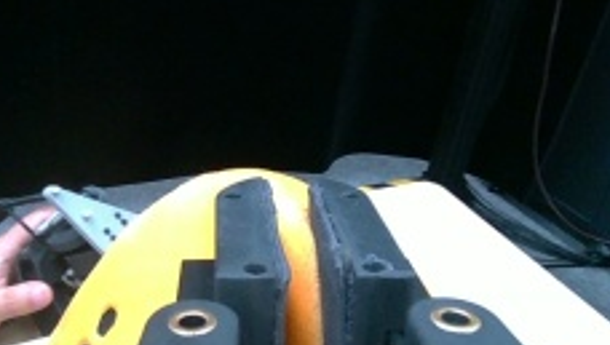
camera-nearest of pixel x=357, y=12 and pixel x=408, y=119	pixel x=357, y=12
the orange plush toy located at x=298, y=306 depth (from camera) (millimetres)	91
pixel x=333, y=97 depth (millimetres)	1662
